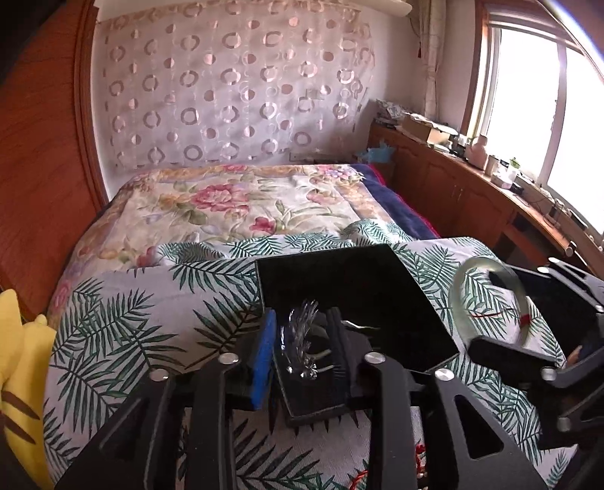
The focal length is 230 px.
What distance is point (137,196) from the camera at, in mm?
It's 838 millimetres away.
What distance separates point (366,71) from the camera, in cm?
148.7 centimetres.
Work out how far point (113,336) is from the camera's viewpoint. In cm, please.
Maybe 16.5 centimetres.
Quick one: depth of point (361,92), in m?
Close to 1.617 metres.
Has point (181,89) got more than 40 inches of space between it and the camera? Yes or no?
Yes
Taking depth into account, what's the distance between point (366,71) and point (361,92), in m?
My estimate is 0.218 metres.
